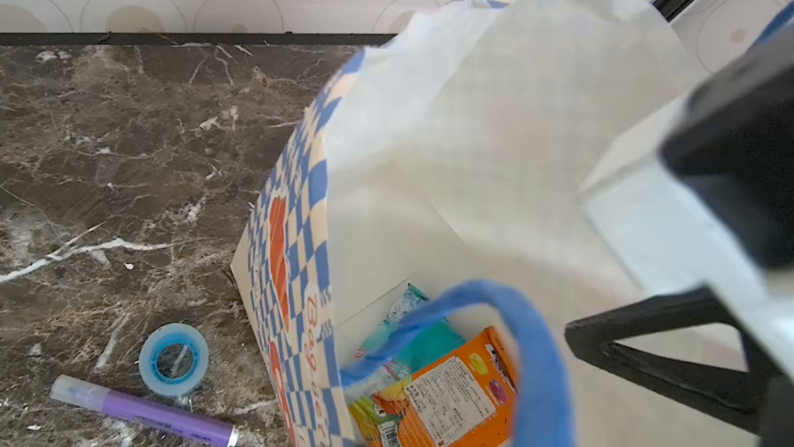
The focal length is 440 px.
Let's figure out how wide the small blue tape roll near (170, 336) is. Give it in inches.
1.9

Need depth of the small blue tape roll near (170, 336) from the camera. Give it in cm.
33.7

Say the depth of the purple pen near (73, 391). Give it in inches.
12.4

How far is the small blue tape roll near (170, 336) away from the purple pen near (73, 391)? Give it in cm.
7.1

